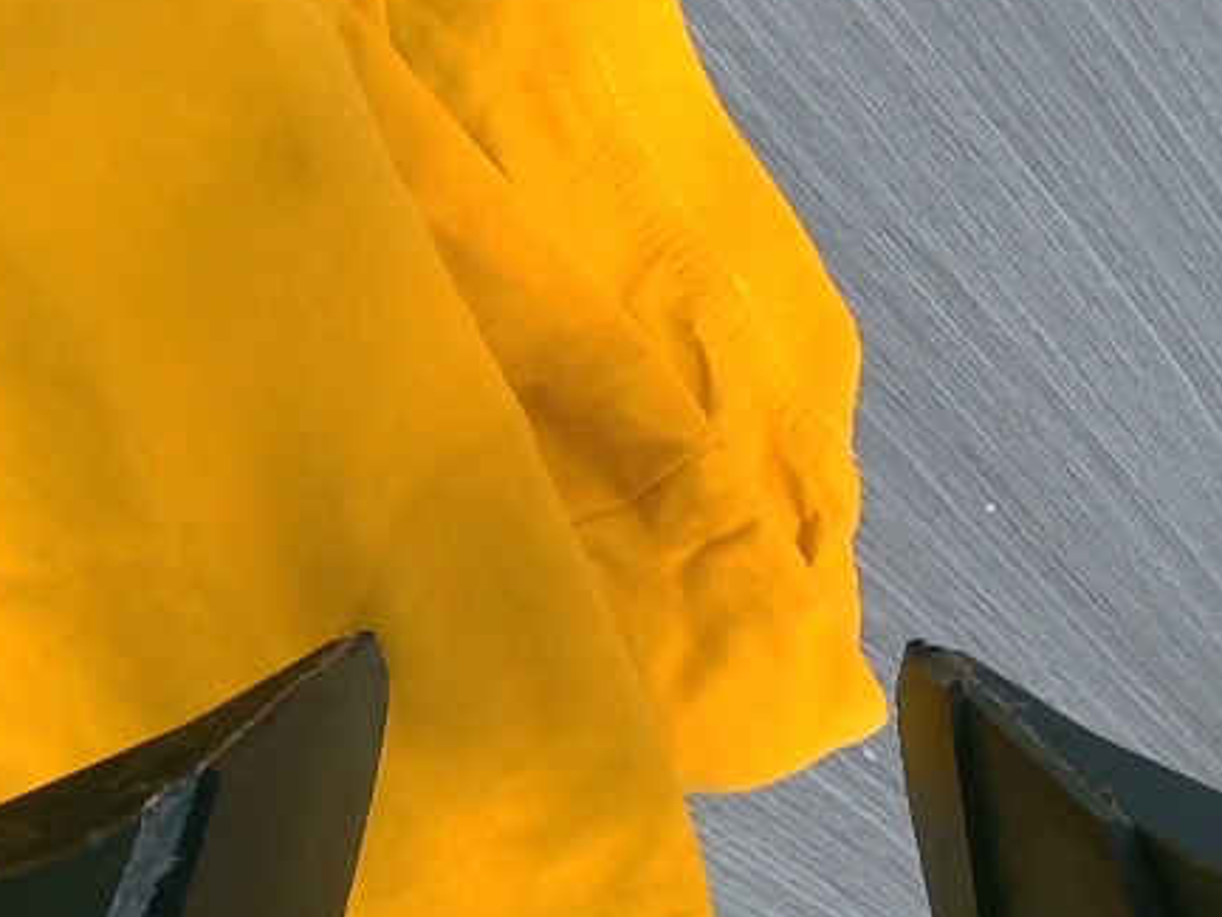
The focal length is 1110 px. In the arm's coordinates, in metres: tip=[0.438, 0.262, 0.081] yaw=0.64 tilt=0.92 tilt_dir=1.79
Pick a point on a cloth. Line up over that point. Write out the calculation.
Cloth: at (280, 260)
Going straight down, the gripper lands at: (623, 669)
Error right in the image ≈ -0.046 m
Error up in the image ≈ 0.053 m
Image right, in the arm's axes = (cos(yaw), sin(yaw)) = (cos(0.64), sin(0.64)) = (0.802, 0.597)
Image up, in the arm's axes = (-sin(yaw), cos(yaw)) = (-0.597, 0.802)
Move = error right · image right + error up · image up = -0.046 · (0.802, 0.597) + 0.053 · (-0.597, 0.802) = (-0.069, 0.015) m
New position = tip + move = (0.438, 0.262) + (-0.069, 0.015) = (0.369, 0.277) m
Distance to move = √((-0.069)² + 0.015²) = 0.071 m
Already lined up (within 0.02 m)? 0.071 ≥ 0.02, so no
